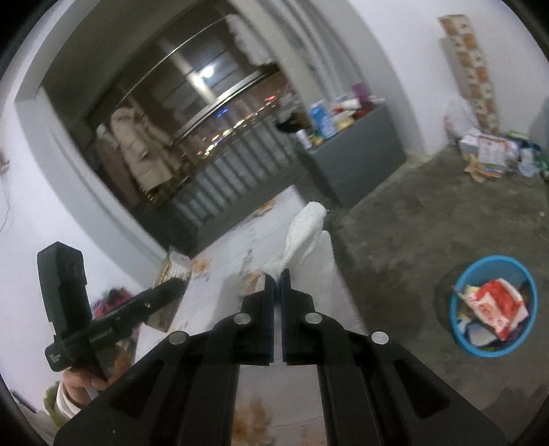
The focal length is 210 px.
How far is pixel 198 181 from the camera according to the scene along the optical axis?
7.768ft

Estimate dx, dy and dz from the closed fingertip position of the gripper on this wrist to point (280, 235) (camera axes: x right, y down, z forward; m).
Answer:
(0.000, -0.018, 0.355)

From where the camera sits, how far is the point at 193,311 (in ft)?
1.568

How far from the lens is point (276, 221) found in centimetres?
53.3

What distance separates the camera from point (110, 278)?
112.6 cm

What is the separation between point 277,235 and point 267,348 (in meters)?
0.426

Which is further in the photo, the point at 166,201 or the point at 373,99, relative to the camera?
the point at 166,201

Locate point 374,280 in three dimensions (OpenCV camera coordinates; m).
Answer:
(0.367, 0.208, 0.754)

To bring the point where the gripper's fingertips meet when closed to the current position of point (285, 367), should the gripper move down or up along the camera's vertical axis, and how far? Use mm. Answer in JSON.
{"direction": "down", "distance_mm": 157}

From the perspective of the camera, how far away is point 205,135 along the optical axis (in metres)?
2.118

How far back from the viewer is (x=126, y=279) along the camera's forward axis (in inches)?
45.75

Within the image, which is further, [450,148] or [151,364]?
[450,148]

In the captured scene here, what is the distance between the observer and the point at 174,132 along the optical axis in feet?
6.831

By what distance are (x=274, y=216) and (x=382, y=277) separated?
1.650ft

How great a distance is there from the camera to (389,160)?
106.5 cm

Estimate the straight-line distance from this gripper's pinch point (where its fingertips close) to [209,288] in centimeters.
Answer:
44.3

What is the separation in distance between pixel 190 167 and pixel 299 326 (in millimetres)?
2538

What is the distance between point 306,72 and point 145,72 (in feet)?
6.872

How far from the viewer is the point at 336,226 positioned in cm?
110.5

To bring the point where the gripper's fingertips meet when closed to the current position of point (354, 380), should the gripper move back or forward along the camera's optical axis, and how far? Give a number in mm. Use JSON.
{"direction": "back", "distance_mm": 81}

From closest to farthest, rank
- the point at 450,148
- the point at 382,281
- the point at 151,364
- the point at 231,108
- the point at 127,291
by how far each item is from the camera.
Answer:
the point at 151,364 → the point at 382,281 → the point at 450,148 → the point at 127,291 → the point at 231,108

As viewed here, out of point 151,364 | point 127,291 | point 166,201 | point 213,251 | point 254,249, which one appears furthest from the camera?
point 166,201

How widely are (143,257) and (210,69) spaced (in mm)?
2078

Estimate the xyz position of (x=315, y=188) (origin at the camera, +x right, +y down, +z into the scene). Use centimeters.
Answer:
(26.2, -29.1, 157.3)

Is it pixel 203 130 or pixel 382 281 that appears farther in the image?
pixel 203 130

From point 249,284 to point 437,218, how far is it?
0.818 meters

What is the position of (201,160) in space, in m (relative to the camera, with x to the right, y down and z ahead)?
(-0.919, -0.771, 2.250)
